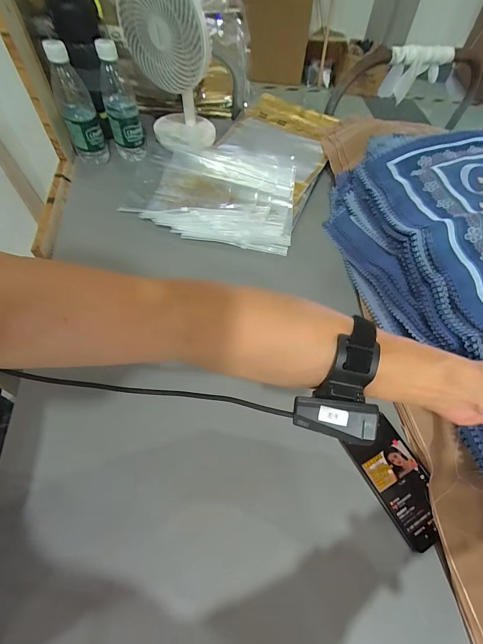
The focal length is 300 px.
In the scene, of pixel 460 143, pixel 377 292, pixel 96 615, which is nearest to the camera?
pixel 96 615

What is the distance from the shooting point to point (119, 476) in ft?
1.22

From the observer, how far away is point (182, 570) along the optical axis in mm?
305

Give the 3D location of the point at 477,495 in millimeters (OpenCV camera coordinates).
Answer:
(278, 204, 297)

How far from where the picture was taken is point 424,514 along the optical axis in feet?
1.05

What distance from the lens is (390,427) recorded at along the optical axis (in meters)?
0.39

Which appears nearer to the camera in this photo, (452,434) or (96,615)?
(96,615)

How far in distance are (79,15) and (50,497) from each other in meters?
0.76

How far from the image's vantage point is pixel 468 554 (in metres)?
0.28

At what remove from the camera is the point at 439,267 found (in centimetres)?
42.9

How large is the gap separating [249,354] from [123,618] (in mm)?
306

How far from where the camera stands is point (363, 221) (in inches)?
23.25

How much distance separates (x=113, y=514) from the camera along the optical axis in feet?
1.14

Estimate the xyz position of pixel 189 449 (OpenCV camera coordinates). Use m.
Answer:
(-0.067, 0.173, 0.387)

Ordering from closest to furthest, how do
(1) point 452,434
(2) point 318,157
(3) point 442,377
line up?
1. (3) point 442,377
2. (1) point 452,434
3. (2) point 318,157

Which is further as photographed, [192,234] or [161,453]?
[192,234]

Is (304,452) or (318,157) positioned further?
(318,157)

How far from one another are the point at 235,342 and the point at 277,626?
30.5 cm

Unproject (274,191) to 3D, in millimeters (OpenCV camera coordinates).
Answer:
(75, -257, 671)

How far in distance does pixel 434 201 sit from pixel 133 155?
23.96 inches

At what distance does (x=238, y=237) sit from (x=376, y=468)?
17.46 inches

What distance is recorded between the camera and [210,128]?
30.61 inches

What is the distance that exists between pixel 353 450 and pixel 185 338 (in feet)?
0.92
